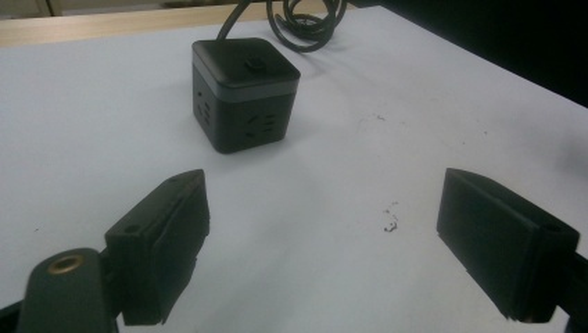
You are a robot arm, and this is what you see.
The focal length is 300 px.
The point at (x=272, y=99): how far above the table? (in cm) Roughly 4.2 cm.
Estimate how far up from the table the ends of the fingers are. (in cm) Roughly 7.4 cm.
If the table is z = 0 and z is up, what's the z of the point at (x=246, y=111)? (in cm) Roughly 3.6 cm.
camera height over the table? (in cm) Roughly 15.6 cm.
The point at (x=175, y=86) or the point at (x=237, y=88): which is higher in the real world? The point at (x=237, y=88).
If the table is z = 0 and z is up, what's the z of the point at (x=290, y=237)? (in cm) Roughly 0.0 cm.
